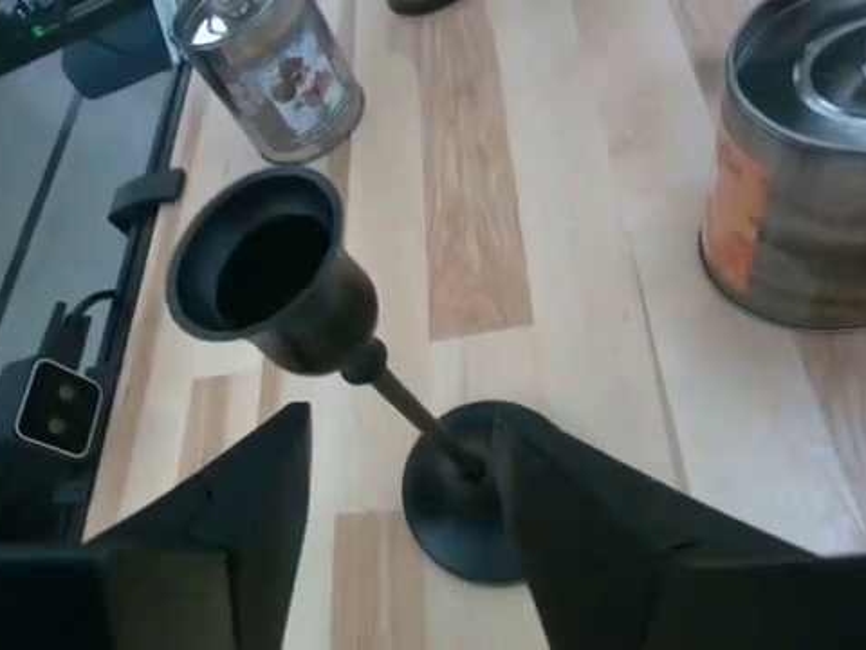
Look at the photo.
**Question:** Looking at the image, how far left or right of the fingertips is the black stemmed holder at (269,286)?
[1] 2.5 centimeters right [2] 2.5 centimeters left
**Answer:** 2

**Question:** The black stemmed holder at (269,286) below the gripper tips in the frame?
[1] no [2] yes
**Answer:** 1

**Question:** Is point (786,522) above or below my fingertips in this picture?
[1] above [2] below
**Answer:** 2

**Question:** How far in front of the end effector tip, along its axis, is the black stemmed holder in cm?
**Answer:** 0.6 centimeters

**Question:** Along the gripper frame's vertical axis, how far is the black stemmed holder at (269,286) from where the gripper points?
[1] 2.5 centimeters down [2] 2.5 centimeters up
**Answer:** 2

